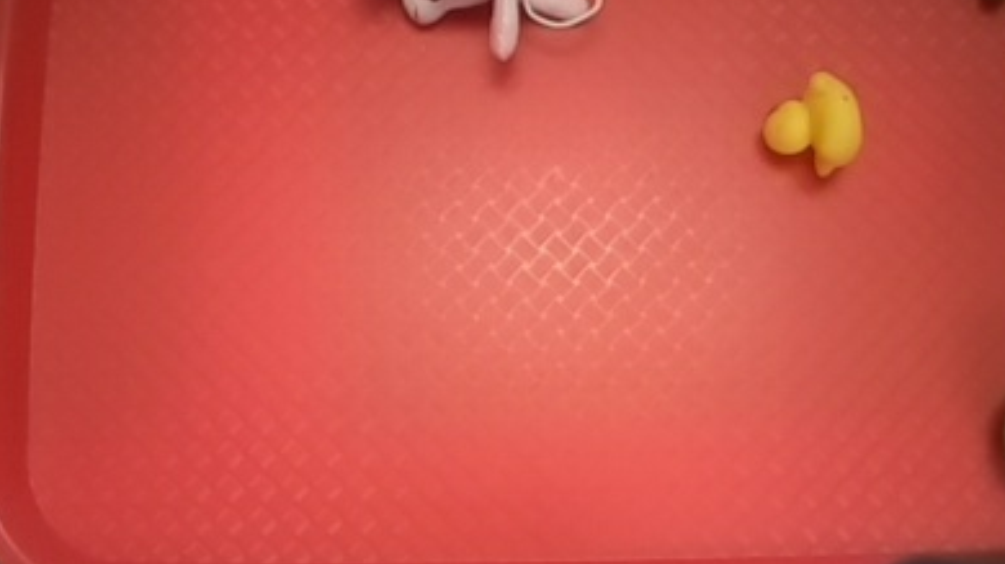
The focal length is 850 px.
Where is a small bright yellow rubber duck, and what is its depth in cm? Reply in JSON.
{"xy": [823, 124], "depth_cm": 28.1}
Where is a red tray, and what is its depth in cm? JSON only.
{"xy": [369, 320], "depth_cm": 30.2}
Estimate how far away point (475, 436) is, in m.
0.299
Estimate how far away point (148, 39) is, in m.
0.309
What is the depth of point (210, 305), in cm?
30.1
